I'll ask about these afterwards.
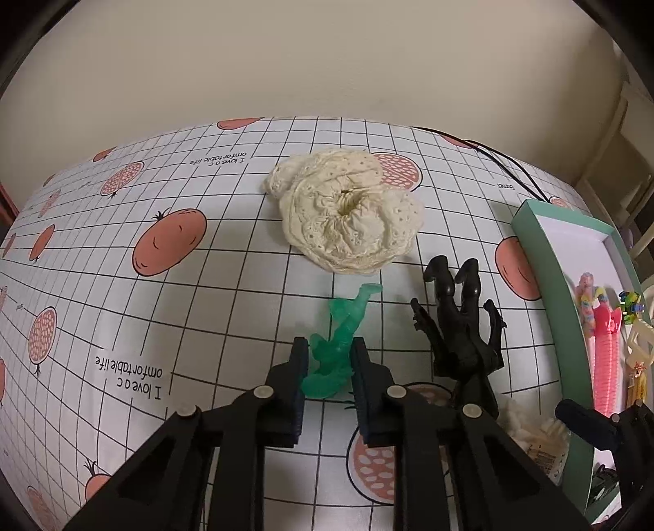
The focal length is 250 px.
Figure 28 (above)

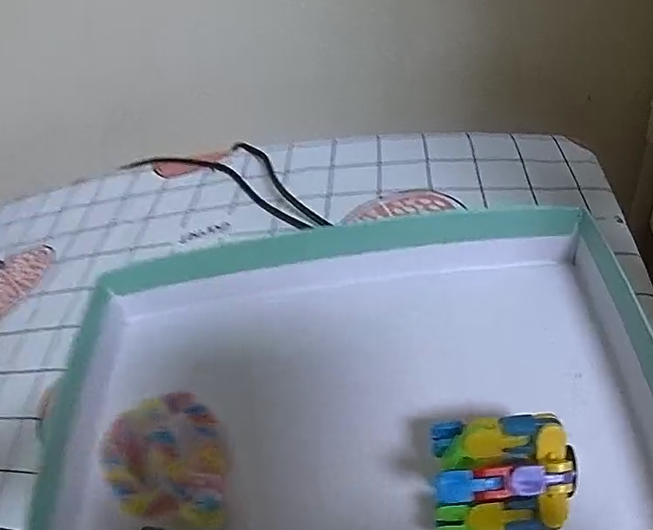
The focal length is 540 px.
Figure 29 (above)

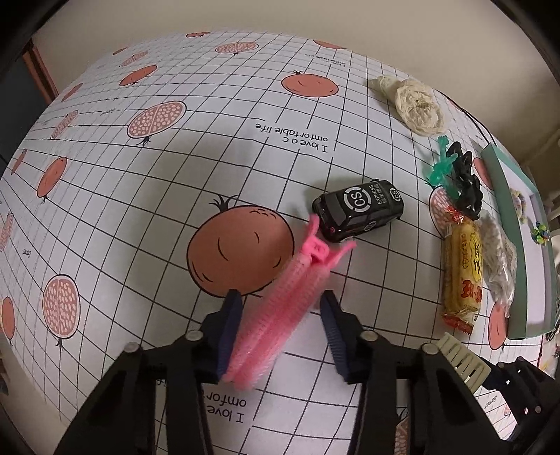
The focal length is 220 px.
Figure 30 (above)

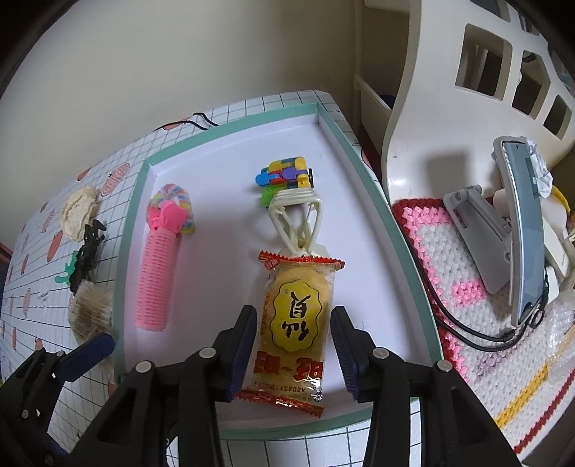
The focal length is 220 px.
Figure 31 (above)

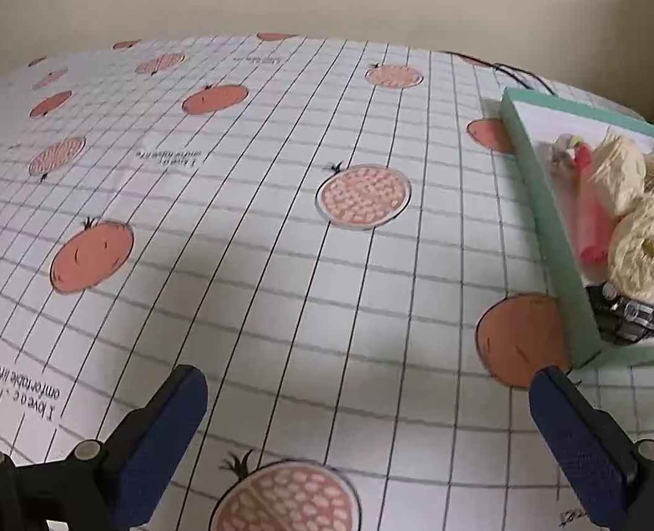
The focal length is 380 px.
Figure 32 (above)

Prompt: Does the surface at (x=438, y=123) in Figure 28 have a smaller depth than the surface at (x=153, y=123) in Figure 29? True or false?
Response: True

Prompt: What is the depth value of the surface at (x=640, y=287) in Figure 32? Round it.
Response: 18 centimetres

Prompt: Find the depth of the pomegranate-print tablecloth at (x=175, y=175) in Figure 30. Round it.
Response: 15 centimetres

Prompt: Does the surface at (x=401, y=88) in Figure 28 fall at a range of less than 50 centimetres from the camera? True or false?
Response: True

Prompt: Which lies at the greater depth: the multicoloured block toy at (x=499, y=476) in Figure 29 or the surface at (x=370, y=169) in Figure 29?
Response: The surface at (x=370, y=169) in Figure 29

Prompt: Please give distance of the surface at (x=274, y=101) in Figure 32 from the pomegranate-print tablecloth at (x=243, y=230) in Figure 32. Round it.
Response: 18 centimetres

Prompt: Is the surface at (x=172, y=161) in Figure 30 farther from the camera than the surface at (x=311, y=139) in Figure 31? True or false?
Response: False

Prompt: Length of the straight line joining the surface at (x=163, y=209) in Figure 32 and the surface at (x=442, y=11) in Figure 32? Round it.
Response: 48 centimetres

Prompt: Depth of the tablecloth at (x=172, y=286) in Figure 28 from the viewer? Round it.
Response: 15 centimetres

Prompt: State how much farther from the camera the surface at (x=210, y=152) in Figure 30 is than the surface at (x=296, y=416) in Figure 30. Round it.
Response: 6 centimetres

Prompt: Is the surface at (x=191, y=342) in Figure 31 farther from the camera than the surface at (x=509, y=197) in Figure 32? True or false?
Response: False

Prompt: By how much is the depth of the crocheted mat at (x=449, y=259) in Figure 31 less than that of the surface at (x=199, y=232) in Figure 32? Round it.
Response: 8 centimetres

